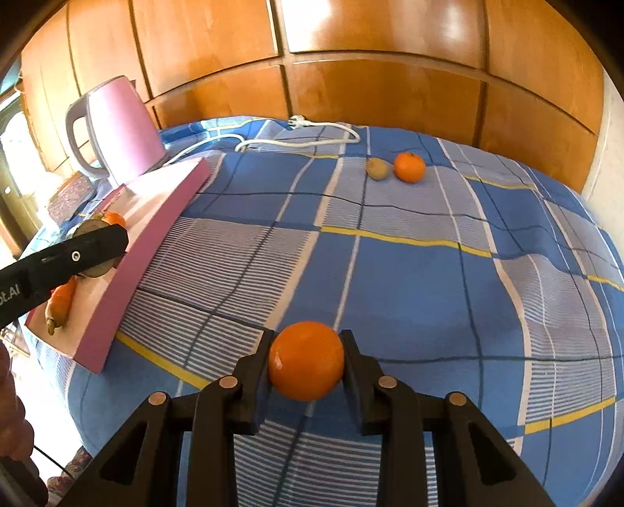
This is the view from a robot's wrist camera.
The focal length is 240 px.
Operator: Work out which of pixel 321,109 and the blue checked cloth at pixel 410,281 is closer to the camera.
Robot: The blue checked cloth at pixel 410,281.
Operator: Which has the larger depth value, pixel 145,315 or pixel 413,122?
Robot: Pixel 413,122.
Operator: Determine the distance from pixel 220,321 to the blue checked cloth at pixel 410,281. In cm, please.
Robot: 13.6 centimeters.
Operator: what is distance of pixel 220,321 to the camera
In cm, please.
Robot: 15.2 centimeters.
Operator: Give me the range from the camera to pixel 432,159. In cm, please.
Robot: 27.9 centimeters.
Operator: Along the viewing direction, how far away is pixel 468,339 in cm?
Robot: 12.0 centimeters.
